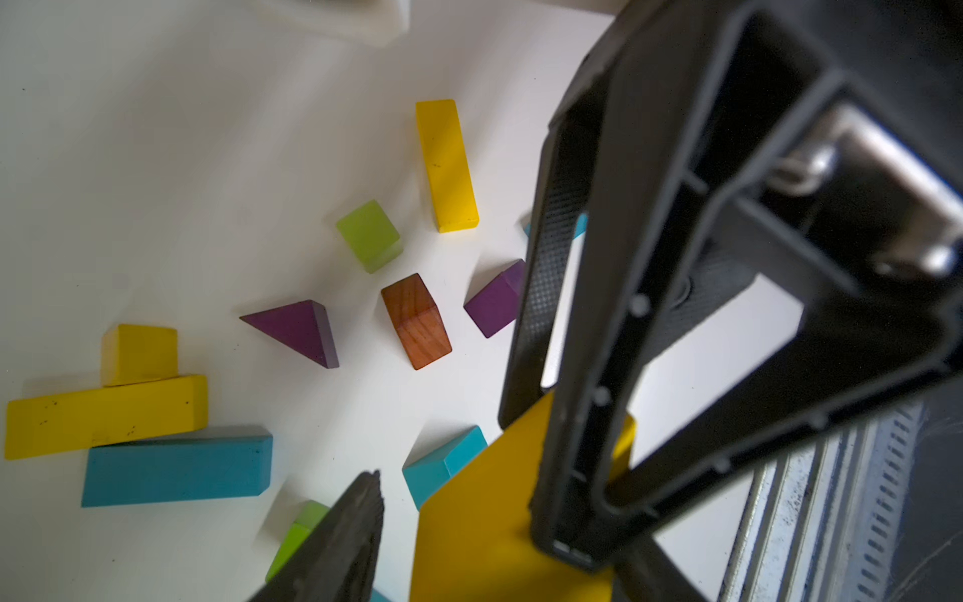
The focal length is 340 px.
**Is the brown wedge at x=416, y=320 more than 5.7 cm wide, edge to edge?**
No

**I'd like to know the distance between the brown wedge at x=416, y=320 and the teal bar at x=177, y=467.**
That's roughly 15.6 cm.

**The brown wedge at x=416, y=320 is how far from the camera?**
Roughly 21.1 cm.

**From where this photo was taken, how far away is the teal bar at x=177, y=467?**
The teal bar at x=177, y=467 sits about 19.3 cm away.

